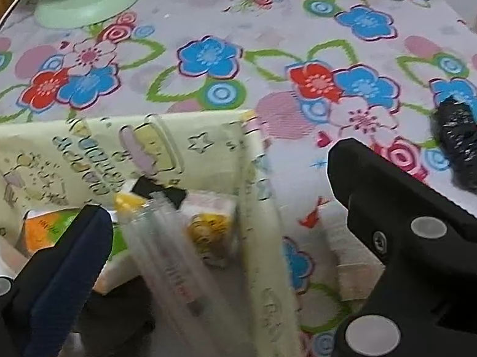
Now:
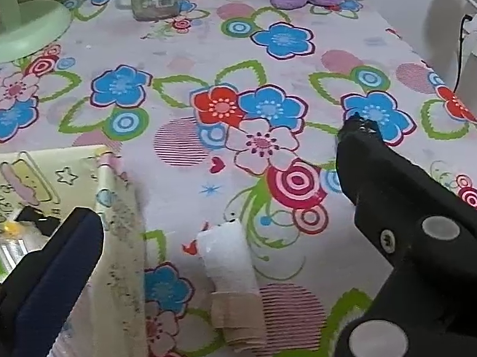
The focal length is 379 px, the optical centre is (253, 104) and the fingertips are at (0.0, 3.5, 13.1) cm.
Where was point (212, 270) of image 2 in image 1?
[336, 243]
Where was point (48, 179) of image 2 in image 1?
[178, 146]
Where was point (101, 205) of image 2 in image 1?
[263, 171]
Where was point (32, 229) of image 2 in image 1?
[164, 201]
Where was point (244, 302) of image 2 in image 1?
[372, 273]
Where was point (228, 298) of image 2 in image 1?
[357, 270]
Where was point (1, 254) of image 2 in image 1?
[124, 229]
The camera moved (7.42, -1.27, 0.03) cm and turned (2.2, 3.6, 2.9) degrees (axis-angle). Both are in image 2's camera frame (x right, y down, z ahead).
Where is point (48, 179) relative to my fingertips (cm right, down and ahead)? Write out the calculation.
In image 1: (178, 146)
Lens distortion: too large to triangulate
Depth by eye ≈ 21.3 cm
Right of the camera ≈ -13.0 cm
Down from the camera ≈ 4.8 cm
Offset = (right, down, depth) - fingertips = (-13.0, 4.8, 21.3) - (0.0, 3.5, 13.1) = (-13.0, 1.3, 8.2) cm
Between the fingers? no
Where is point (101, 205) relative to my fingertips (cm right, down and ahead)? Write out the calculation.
In image 1: (263, 171)
Lens distortion: too large to triangulate
Depth by eye ≈ 18.2 cm
Right of the camera ≈ -8.0 cm
Down from the camera ≈ 5.3 cm
Offset = (right, down, depth) - fingertips = (-8.0, 5.3, 18.2) - (0.0, 3.5, 13.1) = (-8.0, 1.8, 5.1) cm
Between the fingers? no
